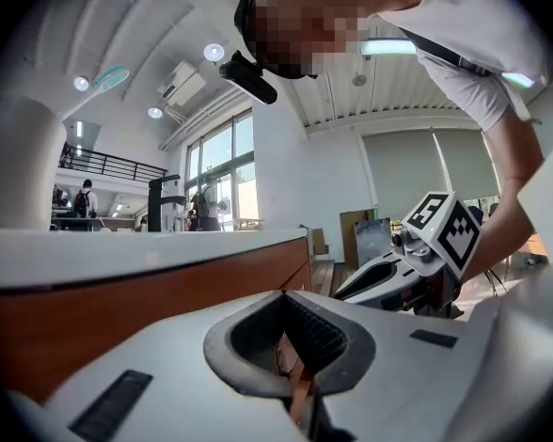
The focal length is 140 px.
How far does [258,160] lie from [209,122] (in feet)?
10.789

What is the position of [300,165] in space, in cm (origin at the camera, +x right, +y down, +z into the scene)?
(54.6, -127.3, 312.4)

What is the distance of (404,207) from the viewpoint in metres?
2.327

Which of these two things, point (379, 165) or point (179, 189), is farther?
point (179, 189)

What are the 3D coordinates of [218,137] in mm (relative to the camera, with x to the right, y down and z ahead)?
(-2253, -3207, 4850)

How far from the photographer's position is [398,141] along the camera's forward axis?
7.681 ft

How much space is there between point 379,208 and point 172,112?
26.001 ft

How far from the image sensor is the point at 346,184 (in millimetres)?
2722

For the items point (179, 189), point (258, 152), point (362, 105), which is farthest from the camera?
point (179, 189)

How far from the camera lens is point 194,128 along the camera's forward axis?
4.992 m

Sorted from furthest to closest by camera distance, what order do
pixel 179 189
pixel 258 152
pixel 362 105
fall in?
pixel 179 189, pixel 258 152, pixel 362 105

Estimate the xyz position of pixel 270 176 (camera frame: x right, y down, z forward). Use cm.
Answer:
(-15.5, -110.6, 342.2)

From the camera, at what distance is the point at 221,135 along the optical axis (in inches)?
188.74

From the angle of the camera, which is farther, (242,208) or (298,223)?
(242,208)

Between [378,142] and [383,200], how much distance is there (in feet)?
4.488

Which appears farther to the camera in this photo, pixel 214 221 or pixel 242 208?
pixel 242 208

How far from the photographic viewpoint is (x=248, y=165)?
4.146 m

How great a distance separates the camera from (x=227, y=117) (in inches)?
179.15

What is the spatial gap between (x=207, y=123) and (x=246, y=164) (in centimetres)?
285.0

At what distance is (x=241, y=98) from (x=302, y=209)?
452.2 cm

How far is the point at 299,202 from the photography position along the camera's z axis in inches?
122.43

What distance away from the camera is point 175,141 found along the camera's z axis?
17.492 ft

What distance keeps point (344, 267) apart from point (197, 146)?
23.062 ft
